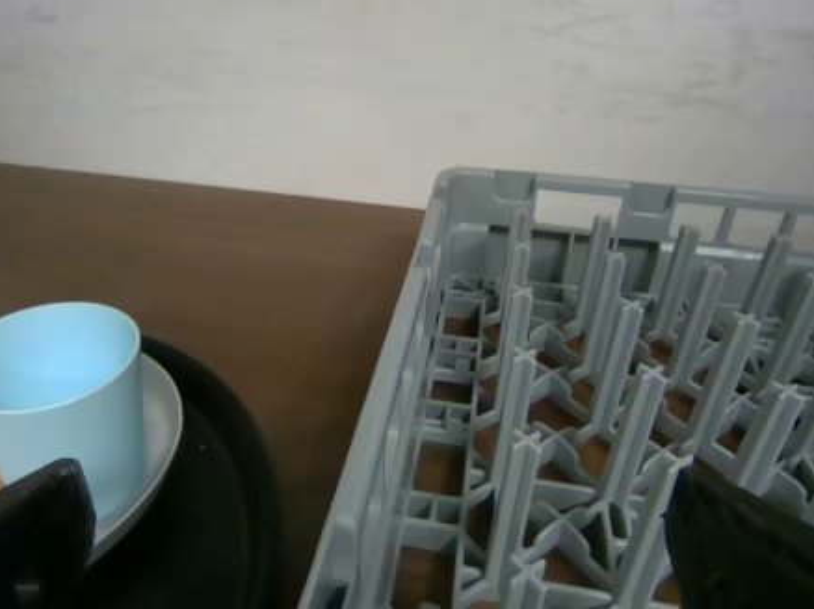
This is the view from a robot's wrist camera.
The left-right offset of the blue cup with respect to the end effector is 0.16 meters left.
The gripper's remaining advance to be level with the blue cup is 0.17 meters.
